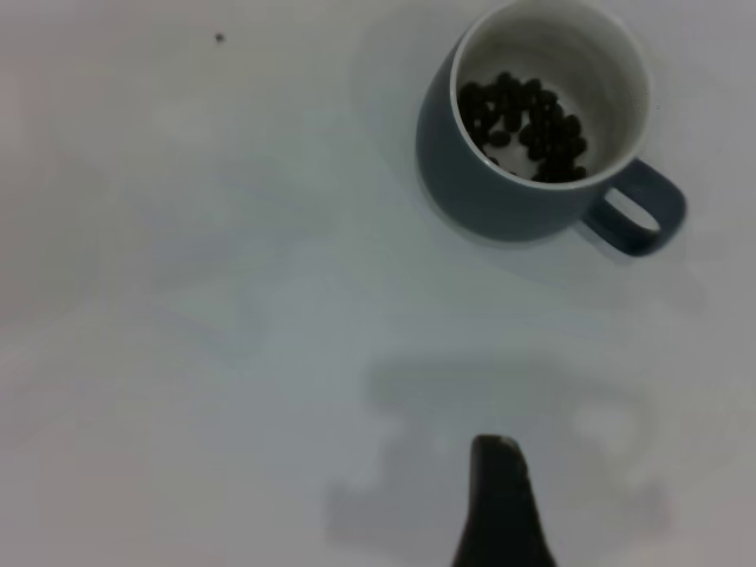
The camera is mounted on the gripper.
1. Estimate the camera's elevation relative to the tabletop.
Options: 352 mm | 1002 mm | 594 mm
352 mm
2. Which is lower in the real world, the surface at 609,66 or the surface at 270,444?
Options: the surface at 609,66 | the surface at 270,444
the surface at 270,444
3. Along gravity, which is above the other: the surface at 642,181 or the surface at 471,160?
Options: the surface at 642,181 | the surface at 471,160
the surface at 471,160
